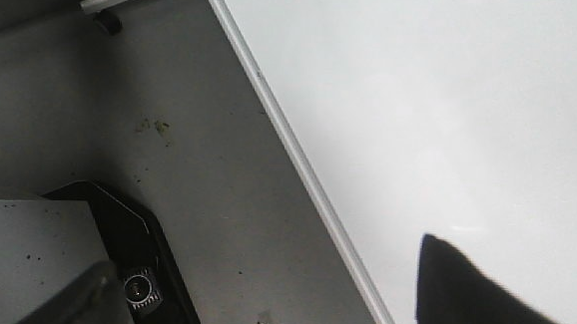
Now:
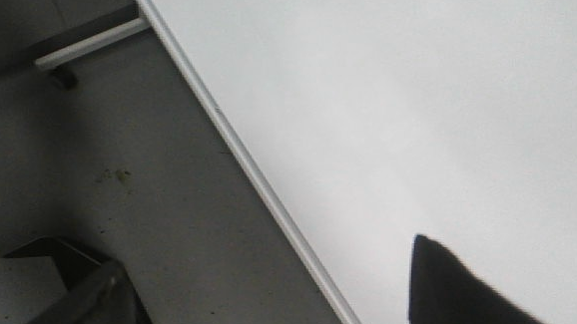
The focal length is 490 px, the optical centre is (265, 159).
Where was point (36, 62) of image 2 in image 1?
[81, 4]
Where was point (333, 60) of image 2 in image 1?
[395, 28]
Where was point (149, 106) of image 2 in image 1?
[192, 58]
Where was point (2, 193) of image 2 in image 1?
[43, 135]
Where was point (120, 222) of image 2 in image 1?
[155, 174]
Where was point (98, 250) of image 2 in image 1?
[132, 199]
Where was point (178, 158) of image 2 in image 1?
[217, 113]
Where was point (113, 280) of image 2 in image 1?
on the gripper
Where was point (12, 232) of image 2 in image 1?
[51, 174]
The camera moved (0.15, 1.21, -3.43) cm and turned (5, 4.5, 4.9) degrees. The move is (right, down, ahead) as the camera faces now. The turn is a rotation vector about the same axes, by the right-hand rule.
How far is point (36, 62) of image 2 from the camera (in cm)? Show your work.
In image 1: (81, 4)
Lens distortion: small
Corrected for the turn = (81, 4) rotated by (-5, -4.5, -4.9) degrees = (29, 63)
Shift in x = 29 - 36 = -7 px, too small to triangulate
Depth ≈ 121.7 cm
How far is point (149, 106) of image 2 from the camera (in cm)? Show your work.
In image 1: (192, 58)
Lens distortion: small
Corrected for the turn = (192, 58) rotated by (-5, -4.5, -4.9) degrees = (147, 109)
Shift in y = 109 - 106 = 3 px, too small to triangulate
Depth ≈ 125.1 cm
